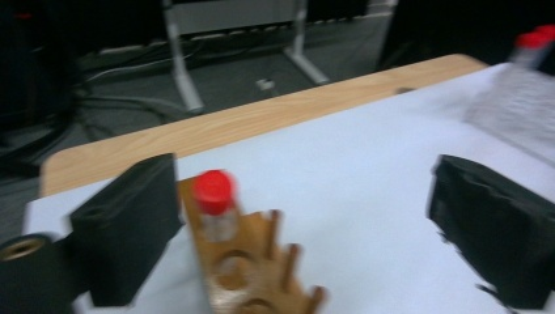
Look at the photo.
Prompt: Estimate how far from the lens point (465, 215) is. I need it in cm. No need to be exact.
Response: It's about 7 cm away.

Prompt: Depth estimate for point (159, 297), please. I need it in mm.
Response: Close to 224 mm.

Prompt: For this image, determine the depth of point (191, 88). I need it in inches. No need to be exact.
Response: I'd estimate 60 in.

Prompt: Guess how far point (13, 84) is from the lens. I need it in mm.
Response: 1014 mm from the camera.

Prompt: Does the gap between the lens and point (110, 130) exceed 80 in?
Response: no

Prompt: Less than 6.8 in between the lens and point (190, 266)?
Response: no

